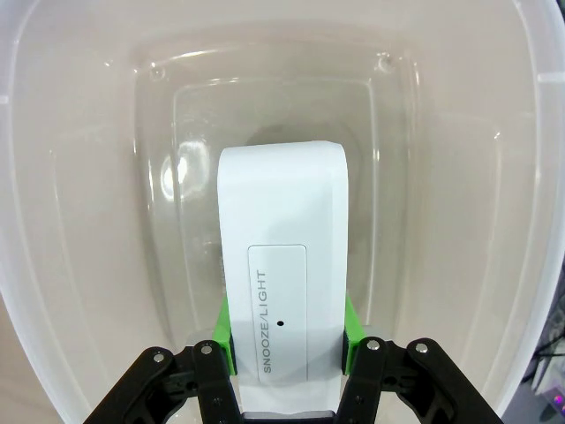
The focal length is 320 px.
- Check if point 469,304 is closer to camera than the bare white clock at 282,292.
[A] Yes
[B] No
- [B] No
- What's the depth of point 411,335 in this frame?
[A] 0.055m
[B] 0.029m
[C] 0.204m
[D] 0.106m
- [C] 0.204m
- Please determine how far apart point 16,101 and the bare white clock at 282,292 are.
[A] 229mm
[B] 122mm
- [B] 122mm
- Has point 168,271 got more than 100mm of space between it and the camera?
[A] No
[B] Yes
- [B] Yes
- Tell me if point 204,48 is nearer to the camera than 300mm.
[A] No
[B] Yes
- [B] Yes
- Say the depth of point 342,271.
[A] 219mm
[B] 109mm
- [B] 109mm
